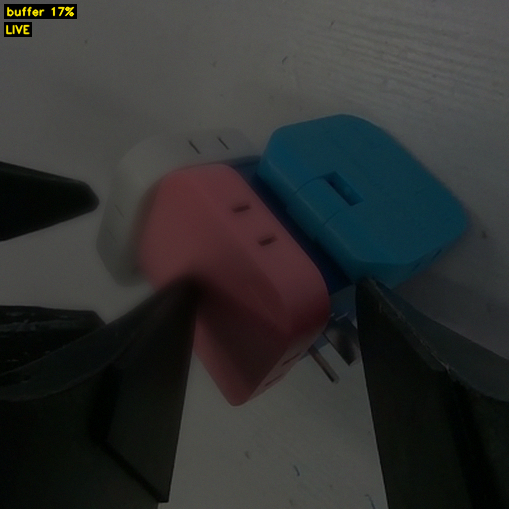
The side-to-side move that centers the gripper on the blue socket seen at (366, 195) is 1.1 inches right.
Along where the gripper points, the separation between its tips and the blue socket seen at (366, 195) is 1.1 inches.
